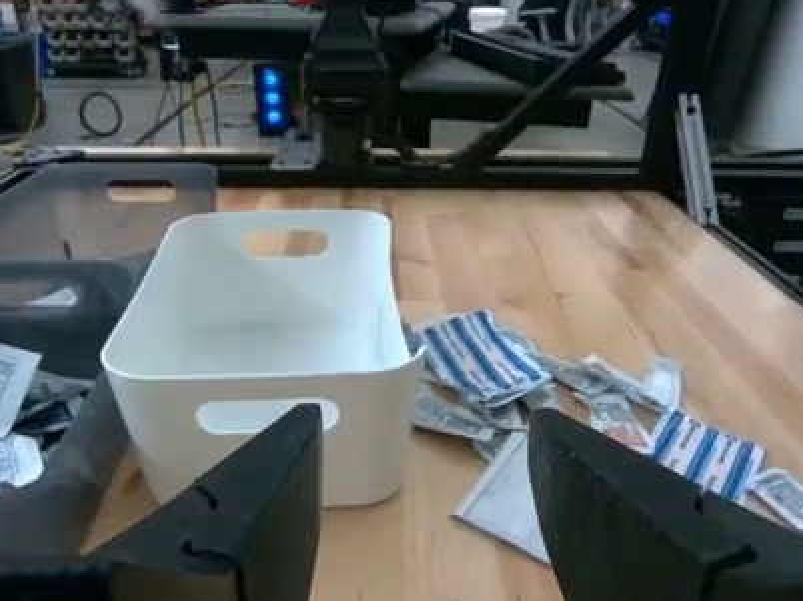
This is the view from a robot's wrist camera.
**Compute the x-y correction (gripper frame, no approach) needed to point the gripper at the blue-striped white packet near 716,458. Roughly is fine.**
17 cm right and 13 cm down.

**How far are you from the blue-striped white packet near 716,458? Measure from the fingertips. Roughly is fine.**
Roughly 29 cm.

